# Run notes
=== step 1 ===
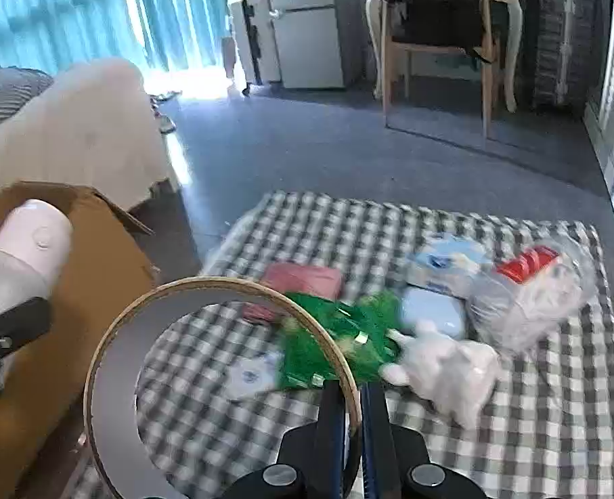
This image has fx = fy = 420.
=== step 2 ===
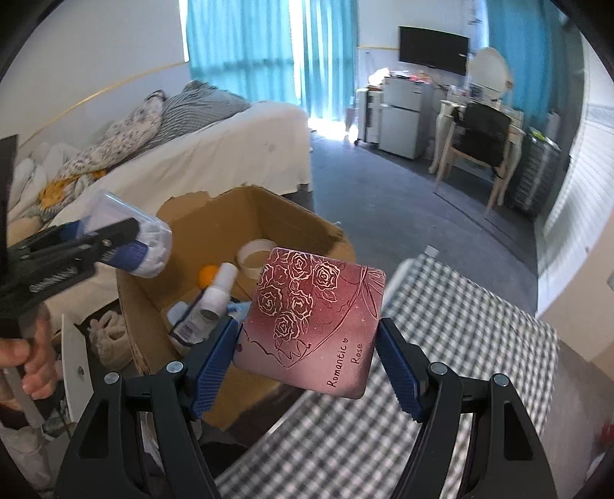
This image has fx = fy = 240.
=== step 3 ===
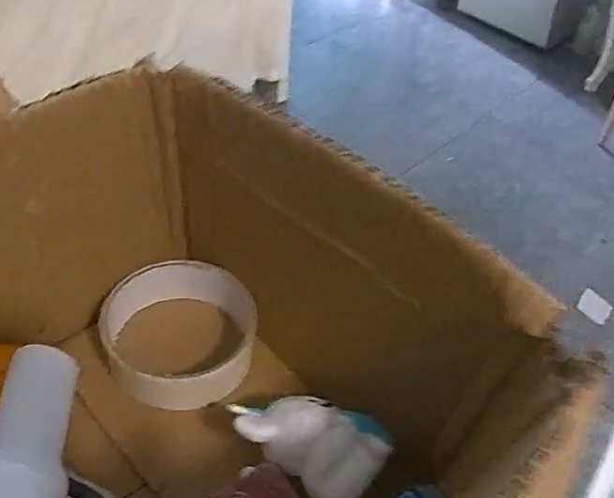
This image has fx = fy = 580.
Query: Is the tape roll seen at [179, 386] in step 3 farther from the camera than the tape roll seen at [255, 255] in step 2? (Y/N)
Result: N.
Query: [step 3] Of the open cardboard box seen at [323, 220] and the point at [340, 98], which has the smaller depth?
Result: The open cardboard box seen at [323, 220].
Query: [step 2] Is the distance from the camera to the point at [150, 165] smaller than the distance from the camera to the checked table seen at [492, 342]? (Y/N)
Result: N.
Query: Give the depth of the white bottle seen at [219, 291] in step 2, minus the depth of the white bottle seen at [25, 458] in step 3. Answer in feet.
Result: 0.5 ft.
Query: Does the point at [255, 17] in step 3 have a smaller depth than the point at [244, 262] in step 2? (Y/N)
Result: N.
